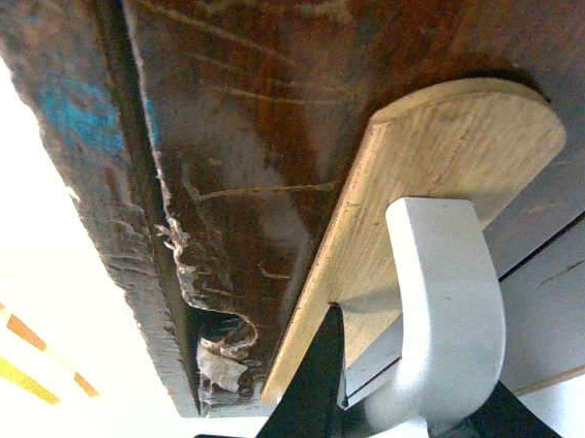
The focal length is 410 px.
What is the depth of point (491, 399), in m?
0.066
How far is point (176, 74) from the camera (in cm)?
4.9
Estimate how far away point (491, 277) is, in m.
0.061
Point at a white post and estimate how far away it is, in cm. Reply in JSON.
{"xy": [447, 299], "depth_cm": 5.9}
